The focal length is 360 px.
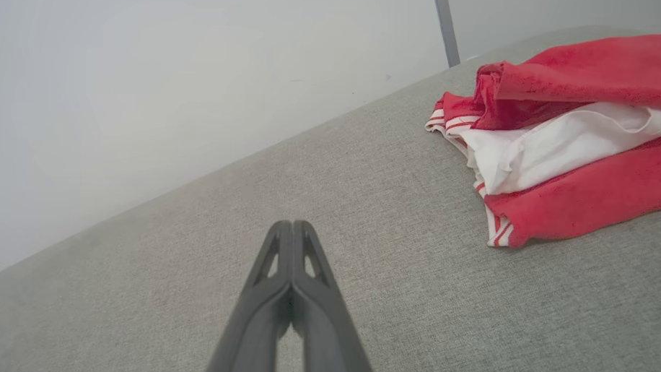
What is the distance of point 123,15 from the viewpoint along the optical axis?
50.6 centimetres

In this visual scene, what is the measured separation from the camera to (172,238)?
36.4 centimetres

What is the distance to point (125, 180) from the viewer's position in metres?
0.652

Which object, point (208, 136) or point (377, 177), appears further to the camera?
point (208, 136)

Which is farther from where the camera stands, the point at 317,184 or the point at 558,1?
the point at 558,1

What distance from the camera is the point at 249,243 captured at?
30.9 cm

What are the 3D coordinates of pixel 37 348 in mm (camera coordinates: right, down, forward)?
(-290, 163, 321)

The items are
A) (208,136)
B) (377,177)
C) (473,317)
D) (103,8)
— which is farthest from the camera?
(208,136)

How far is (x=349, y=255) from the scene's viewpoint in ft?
0.861

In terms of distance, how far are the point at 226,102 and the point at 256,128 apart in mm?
73

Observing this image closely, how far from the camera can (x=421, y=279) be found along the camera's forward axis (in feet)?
0.763

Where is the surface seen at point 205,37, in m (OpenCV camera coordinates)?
(-0.203, -0.240, 0.547)

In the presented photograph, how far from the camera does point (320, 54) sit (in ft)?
1.946

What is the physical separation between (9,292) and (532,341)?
2.083ft

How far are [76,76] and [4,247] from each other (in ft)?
1.355

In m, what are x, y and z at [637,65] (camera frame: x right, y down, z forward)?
(0.198, -0.078, 0.245)

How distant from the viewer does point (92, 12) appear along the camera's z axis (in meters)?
0.494

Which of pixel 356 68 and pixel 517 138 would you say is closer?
pixel 517 138

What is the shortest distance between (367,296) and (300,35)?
46.8 cm

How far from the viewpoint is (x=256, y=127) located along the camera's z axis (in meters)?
0.646

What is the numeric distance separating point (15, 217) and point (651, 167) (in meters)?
0.917

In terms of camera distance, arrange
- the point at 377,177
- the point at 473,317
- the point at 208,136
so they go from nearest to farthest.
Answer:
the point at 473,317 < the point at 377,177 < the point at 208,136

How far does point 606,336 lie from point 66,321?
0.426 metres
